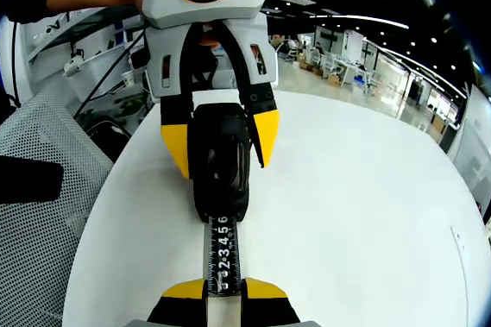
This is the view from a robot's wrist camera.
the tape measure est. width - 2.3 cm
